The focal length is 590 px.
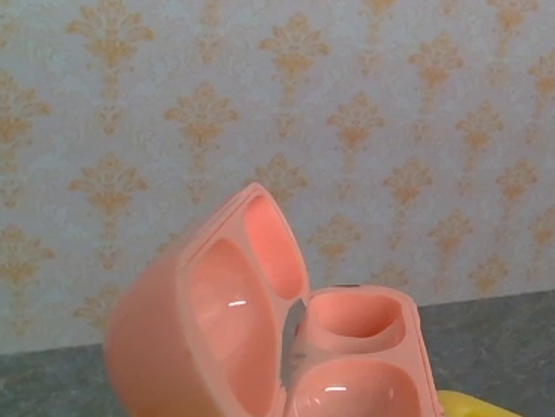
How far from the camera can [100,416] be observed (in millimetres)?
485

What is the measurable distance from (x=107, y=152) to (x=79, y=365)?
193 millimetres

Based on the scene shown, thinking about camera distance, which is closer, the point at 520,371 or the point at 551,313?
the point at 520,371

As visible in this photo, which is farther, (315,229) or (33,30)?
(315,229)

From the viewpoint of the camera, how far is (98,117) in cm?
47.2

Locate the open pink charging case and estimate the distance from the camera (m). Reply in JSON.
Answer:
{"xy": [342, 392], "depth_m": 0.076}

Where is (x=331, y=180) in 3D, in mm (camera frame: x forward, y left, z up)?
(560, -53, 27)

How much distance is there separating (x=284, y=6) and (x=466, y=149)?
24.7cm

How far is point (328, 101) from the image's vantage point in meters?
0.522

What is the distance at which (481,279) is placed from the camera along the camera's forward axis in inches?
27.12

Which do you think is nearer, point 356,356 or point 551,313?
point 356,356

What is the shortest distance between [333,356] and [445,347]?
567mm

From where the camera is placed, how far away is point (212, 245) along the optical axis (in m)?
0.078

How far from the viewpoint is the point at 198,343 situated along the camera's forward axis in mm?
62

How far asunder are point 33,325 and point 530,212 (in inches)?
21.11

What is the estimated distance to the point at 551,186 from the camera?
654mm

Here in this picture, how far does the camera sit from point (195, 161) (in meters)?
0.511

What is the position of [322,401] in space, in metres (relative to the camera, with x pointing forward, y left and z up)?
(0.075, -0.006, -0.025)
